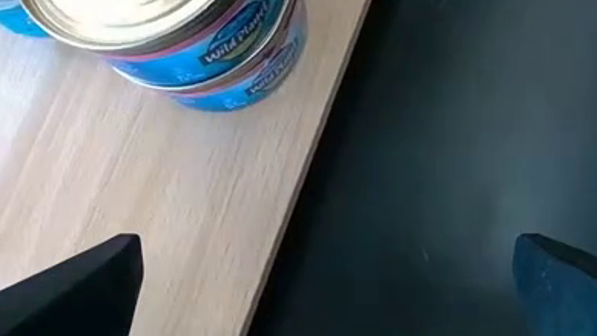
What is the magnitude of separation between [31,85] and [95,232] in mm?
86

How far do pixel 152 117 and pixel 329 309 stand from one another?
0.12m

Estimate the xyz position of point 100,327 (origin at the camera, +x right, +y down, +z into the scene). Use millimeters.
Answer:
(-35, 28, 86)

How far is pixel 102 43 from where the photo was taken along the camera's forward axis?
145mm

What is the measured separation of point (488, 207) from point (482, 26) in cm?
8.9

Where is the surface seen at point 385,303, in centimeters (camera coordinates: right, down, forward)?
(4.1, 6.3, 23.5)

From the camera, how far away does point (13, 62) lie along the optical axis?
0.25m

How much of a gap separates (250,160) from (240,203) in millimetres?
19

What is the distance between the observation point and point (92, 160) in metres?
0.23

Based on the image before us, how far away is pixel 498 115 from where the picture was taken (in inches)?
9.39

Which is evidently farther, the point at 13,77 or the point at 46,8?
the point at 13,77

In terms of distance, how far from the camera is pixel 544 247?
0.322 feet

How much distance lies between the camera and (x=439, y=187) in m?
0.24

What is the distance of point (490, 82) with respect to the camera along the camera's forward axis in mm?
242

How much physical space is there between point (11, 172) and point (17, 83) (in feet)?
0.15

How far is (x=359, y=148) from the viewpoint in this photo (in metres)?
0.25

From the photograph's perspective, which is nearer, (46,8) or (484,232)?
(46,8)

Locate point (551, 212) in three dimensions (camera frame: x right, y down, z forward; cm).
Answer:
(11.4, 2.0, 22.7)

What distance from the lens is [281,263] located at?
24.7 cm

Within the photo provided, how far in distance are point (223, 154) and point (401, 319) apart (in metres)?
0.11
